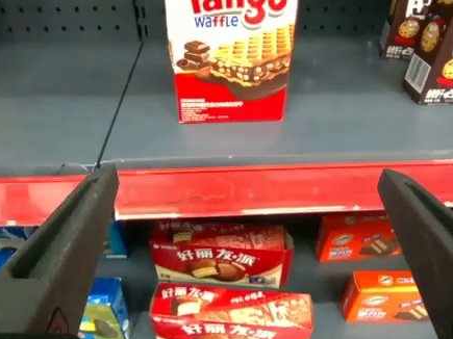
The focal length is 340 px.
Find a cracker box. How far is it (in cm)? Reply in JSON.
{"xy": [241, 322], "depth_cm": 49.9}
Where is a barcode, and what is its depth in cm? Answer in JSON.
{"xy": [419, 69], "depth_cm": 34.4}
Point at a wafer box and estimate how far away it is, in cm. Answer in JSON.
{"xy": [381, 300], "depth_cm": 56.6}
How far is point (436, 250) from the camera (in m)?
0.089
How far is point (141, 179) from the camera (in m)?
0.276
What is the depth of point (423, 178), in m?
0.285
